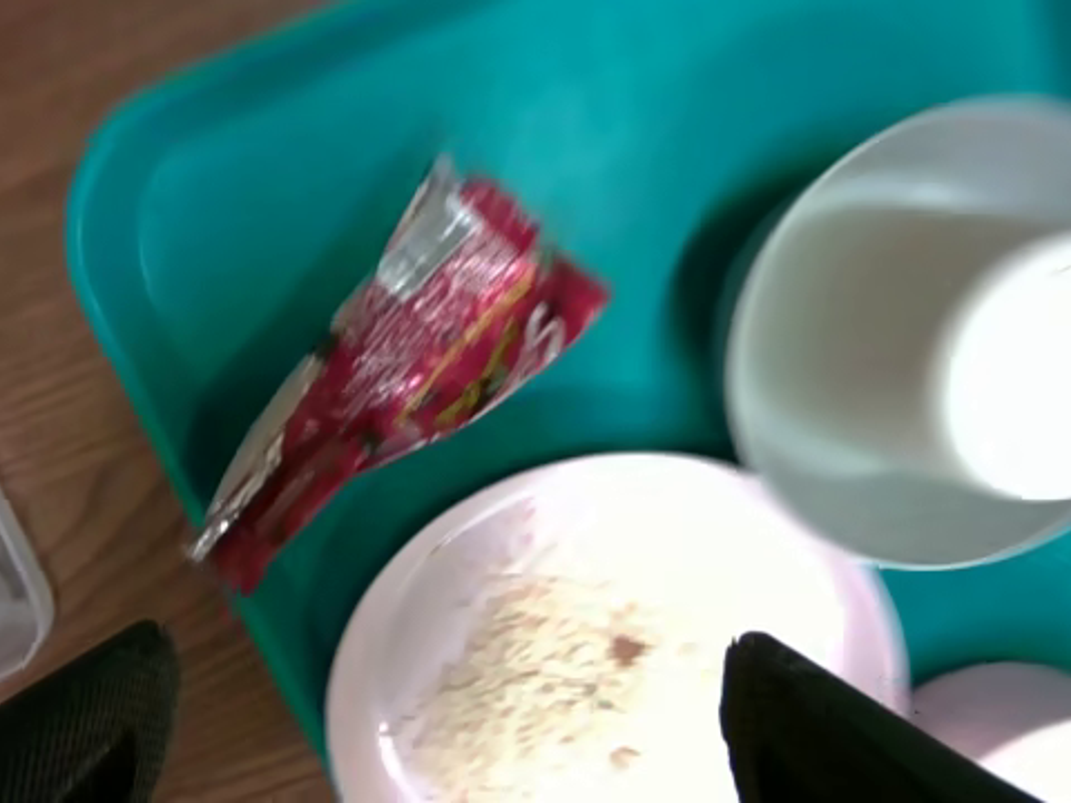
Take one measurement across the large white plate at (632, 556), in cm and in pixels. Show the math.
Physical size ≈ 17.8 cm
Edge pixels: (346, 627), (895, 627)
Size in the image = 895 - 346 = 549 px
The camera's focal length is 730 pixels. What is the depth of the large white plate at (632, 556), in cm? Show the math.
Distance from the camera = focal length · physical size / size in the image = 730 · 17.8 / 549 = 23.7 cm
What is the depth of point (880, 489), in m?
0.203
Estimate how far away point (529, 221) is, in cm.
20.6
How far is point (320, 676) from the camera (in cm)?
25.1
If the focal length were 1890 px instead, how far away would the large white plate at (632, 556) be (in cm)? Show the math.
Distance from the camera = focal length · physical size / size in the image = 1890 · 17.8 / 549 = 61.3 cm
